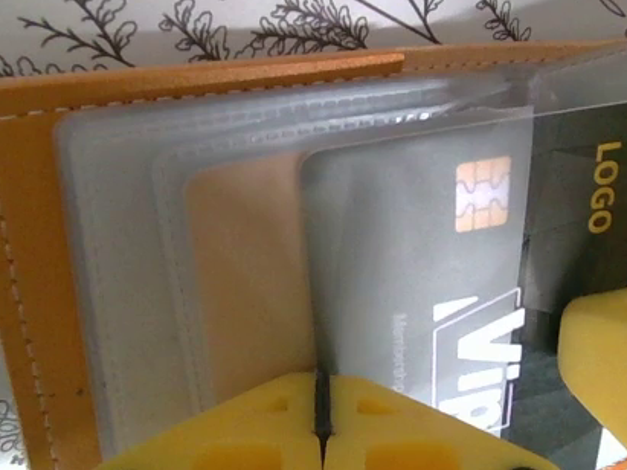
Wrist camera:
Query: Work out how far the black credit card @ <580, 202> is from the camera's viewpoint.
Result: 91 mm
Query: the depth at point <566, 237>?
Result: 93 mm
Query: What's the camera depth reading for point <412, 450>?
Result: 72 mm
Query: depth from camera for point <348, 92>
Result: 77 mm
